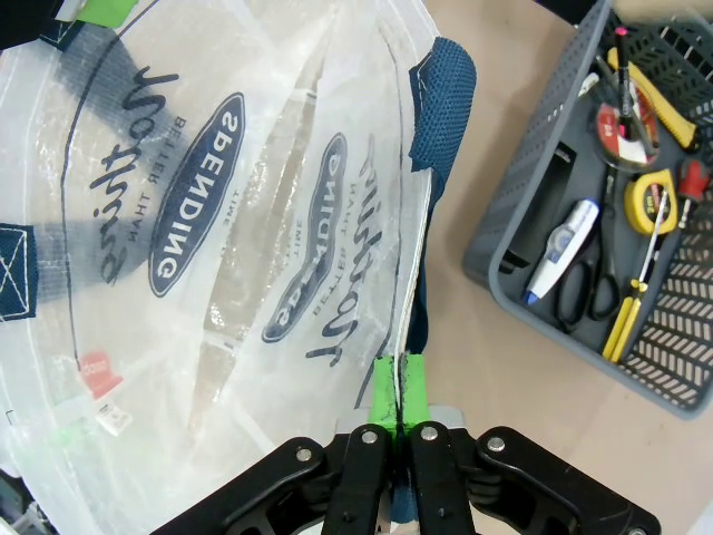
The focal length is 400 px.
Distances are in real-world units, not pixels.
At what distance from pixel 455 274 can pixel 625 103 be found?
244 millimetres

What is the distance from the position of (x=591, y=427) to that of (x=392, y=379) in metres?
0.362

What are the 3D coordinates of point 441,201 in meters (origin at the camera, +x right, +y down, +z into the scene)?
(0.075, -0.066, 0.347)

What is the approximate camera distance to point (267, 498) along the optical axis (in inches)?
3.14

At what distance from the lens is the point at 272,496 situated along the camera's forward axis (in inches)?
3.18

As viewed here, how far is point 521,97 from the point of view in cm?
34.8

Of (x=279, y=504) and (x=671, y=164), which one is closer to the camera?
(x=279, y=504)

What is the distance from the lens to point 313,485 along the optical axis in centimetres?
8.8

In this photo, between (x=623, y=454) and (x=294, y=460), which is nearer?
(x=294, y=460)

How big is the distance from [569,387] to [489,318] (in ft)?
0.405

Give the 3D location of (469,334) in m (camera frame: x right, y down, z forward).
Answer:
(0.102, 0.054, 0.353)

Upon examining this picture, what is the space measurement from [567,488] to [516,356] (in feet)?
0.996

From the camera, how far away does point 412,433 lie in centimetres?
10.0

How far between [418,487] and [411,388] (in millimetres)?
45

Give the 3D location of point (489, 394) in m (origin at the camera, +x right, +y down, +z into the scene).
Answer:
(0.126, 0.113, 0.357)

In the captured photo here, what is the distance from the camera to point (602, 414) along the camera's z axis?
14.37 inches

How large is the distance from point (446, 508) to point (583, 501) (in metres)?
0.031

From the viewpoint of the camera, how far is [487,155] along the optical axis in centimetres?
34.9

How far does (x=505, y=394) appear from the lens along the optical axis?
1.175 feet

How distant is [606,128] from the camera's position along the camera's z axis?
1.039 feet

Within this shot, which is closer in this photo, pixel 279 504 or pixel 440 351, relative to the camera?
pixel 279 504
